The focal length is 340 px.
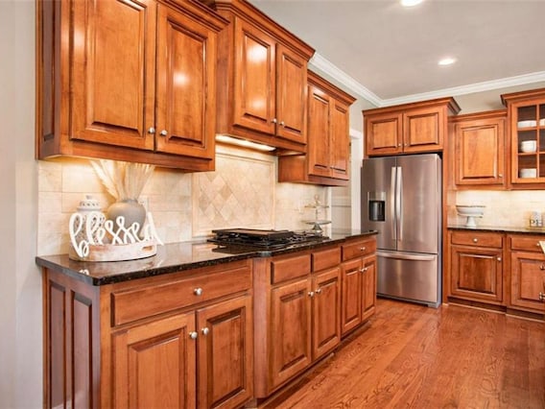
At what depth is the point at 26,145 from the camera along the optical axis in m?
1.56

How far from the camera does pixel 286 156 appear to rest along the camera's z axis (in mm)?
3041

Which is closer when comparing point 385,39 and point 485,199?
point 385,39

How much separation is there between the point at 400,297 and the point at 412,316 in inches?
19.8

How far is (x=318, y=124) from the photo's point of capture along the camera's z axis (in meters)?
3.02

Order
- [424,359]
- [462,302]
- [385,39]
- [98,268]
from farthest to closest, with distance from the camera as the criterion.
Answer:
[462,302]
[385,39]
[424,359]
[98,268]

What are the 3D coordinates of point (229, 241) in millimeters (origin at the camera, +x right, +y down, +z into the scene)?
(-281, 243, 2235)

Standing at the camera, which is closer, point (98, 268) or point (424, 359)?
point (98, 268)

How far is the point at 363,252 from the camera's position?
119 inches

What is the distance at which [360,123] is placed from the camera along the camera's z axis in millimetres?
4514

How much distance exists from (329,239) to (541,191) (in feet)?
10.3

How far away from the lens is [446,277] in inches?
159

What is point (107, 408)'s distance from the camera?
1252 millimetres

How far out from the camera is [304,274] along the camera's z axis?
222cm

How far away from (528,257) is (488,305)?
70 centimetres

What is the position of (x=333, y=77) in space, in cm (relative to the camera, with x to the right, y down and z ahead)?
(70, -145, 391)

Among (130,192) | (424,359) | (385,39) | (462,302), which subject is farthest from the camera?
(462,302)

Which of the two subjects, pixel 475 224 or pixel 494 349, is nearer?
pixel 494 349

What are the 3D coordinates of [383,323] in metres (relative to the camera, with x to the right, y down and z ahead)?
(1.10, 1.18, 3.41)

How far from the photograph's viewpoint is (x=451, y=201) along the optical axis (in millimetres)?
4351

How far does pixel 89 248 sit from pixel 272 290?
98cm

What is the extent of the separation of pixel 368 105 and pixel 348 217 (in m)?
1.62

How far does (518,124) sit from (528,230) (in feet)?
3.95
